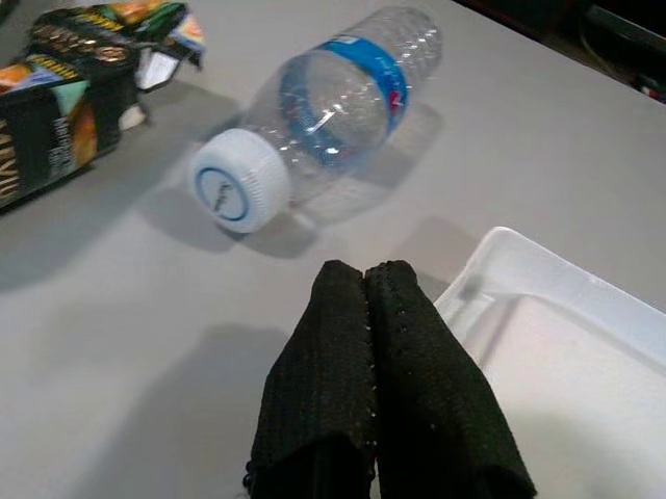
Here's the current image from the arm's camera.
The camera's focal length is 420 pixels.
**distance the white foam tray at (583, 359) and the plastic bottle at (323, 115)
Reply in plain English.**
Close to 5.4 inches.

**I want to know how far the spot at (277, 184) is from the spot at (189, 293). Reply in plain English.**
approx 1.9 inches

**In three-dimensional space, how far apart are the spot at (73, 171) and the spot at (72, 29)? Reply in plain English.**
That's roughly 2.2 inches.

